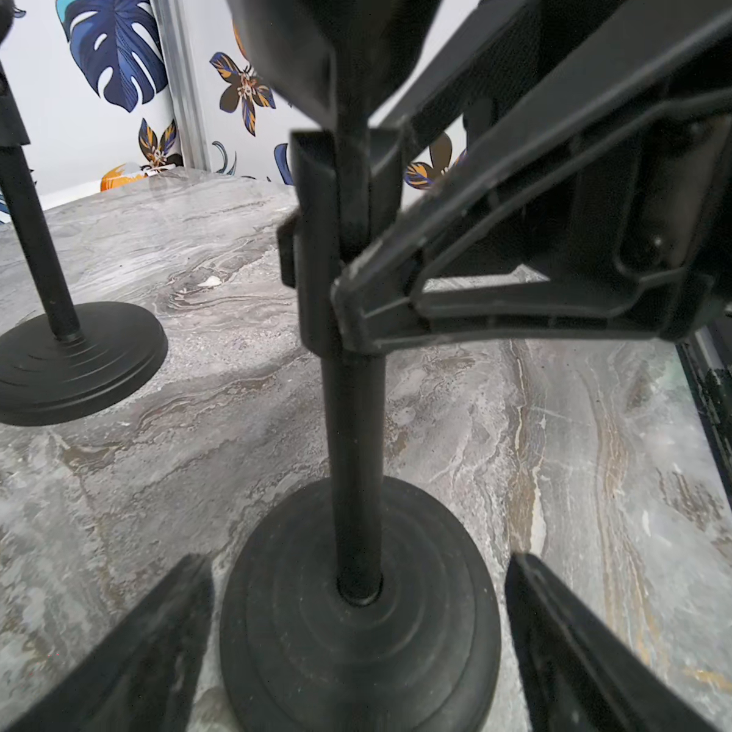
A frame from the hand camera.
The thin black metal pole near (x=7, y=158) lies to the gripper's left.
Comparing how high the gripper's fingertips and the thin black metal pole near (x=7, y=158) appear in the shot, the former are lower.
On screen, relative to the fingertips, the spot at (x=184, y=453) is higher.
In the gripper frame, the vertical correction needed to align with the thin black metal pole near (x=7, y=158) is 73 mm up.
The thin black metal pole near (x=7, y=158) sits 222 mm from the camera.
